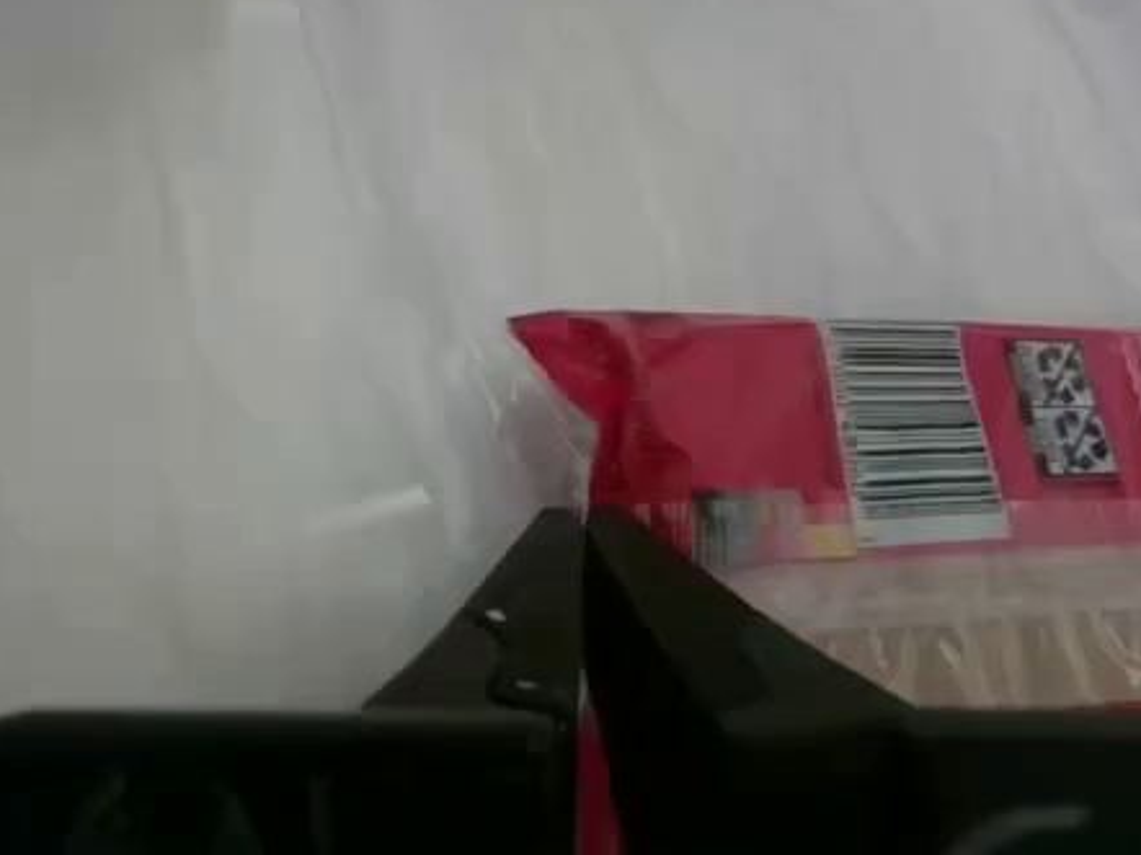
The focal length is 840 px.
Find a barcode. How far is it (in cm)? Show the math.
Pixel: (925, 494)
Endpoints: (896, 323), (934, 542)
Span in pixels = √((934 − 896)² + (542 − 323)²) = 222 px
Physical span ≈ 3.5 cm
Depth = focal length × physical span / span in pixels = 840 × 3.5 / 222 = 13.2 cm
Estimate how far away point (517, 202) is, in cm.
14.7
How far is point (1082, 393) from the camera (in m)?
0.139
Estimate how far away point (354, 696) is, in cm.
11.5
